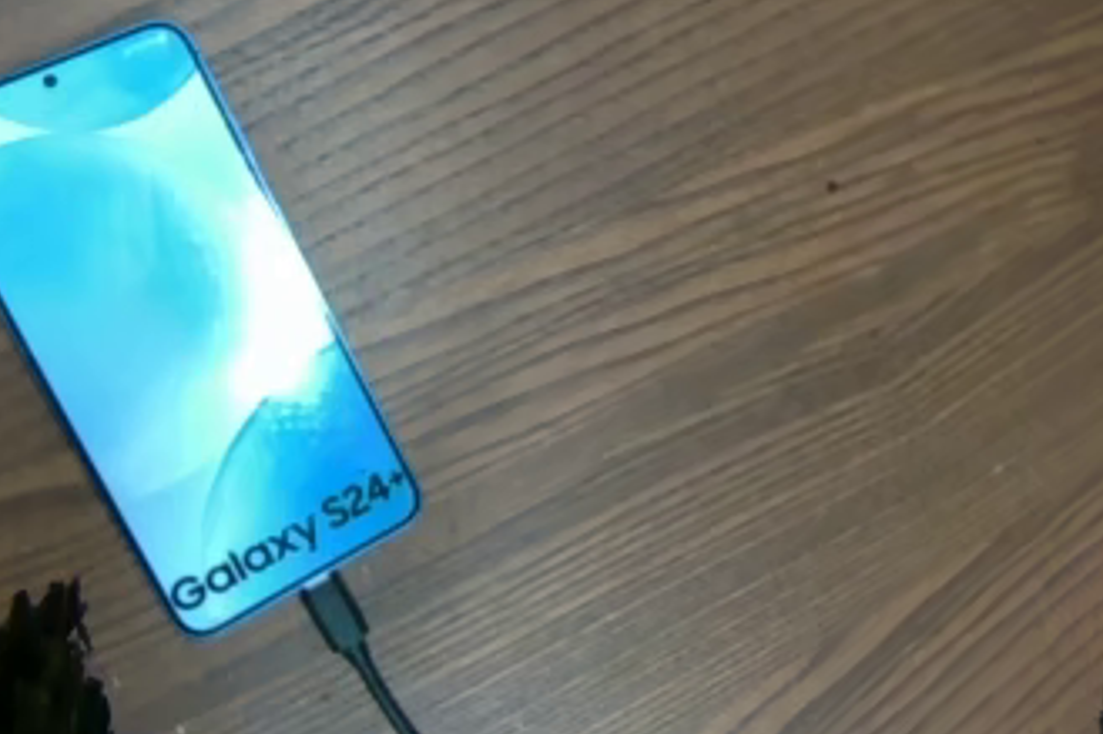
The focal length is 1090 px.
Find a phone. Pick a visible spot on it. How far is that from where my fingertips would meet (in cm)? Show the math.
Where the fingertips would meet: pixel (595, 676), depth ≈ 9.5 cm
Phone: pixel (139, 256), depth ≈ 29.3 cm
Ahead = object depth − fingertip depth = 29.3 − 9.5 = 19.8 cm
Right of the fingertips ≈ -12.5 cm
Down from the fingertips ≈ -4.3 cm
Straight-line distance = √(ahead² + right² + down²) = √(19.8² + (-12.5)² + (-4.3)²) = 23.8 cm
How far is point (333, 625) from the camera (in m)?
0.311
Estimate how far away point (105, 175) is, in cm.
29.0
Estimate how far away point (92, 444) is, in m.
0.288
